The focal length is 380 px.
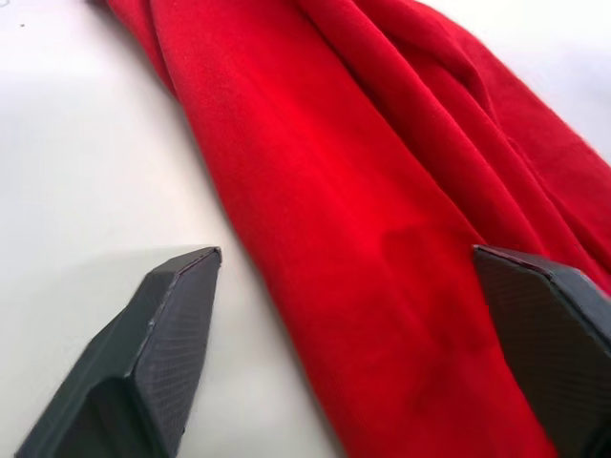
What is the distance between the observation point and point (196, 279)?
0.082 metres

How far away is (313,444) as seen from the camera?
9.3 centimetres

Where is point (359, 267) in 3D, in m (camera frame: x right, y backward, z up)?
(0.014, -0.101, -0.011)

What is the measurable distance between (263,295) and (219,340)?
1.8 cm

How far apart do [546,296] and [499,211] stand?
0.056 m

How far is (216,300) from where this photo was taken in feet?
0.347

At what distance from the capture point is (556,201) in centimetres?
13.8

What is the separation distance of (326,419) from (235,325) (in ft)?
0.112

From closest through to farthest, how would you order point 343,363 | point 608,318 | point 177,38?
1. point 608,318
2. point 343,363
3. point 177,38

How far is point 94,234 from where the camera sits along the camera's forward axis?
0.345 ft

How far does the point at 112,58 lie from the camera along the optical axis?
0.446 ft

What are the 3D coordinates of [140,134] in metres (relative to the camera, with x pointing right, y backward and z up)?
(-0.056, -0.126, 0.032)

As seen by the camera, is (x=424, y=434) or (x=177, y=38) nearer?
(x=424, y=434)

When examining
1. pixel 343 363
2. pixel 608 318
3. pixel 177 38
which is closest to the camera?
pixel 608 318

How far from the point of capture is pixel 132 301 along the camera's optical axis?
0.068 meters

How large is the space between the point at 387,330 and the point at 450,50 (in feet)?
0.381

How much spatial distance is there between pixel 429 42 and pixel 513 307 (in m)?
0.114

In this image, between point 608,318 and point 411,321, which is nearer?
point 608,318

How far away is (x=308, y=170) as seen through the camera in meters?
0.112

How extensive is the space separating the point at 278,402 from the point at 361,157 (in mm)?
80

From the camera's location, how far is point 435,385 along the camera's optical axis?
0.090m

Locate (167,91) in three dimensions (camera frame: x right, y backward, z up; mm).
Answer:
(-51, -137, 50)

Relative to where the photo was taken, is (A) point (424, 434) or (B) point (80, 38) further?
(B) point (80, 38)
